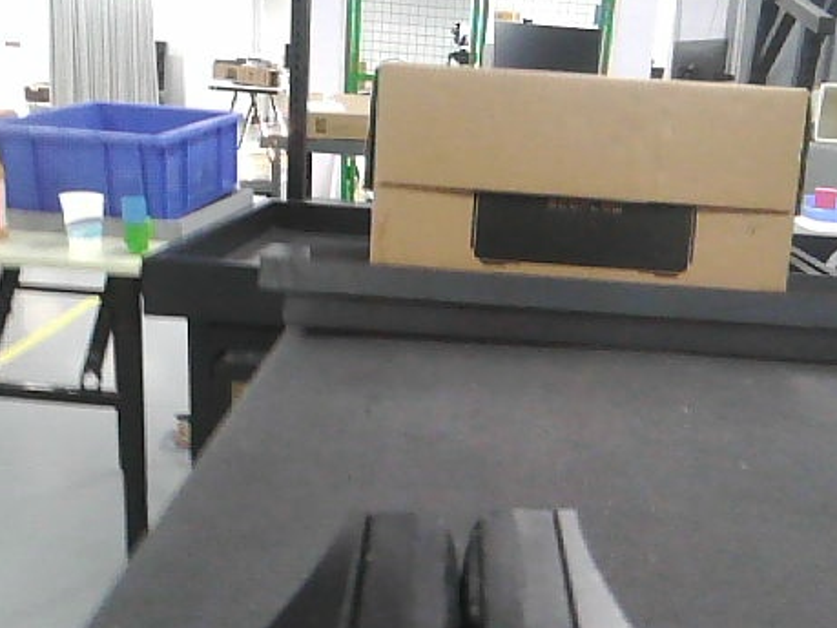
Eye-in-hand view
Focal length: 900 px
Operator: To protect a centred gripper from the blue bin near <163, 154>, on which side should a bumper pad go, left or right?
Robot: left
Operator: Compared with panning left, does panning the camera right carry less or more chance of the blue bin near <163, 154> blocking the middle of the view?
Robot: less
